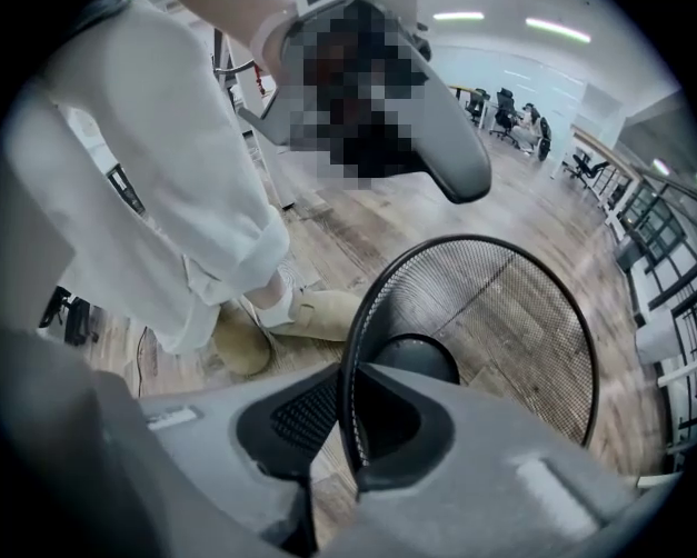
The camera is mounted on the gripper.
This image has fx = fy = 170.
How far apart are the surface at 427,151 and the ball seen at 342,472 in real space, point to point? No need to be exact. not in this picture
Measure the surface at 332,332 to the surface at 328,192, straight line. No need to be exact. 646 mm
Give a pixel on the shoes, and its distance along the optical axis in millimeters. 322,311, 325 mm
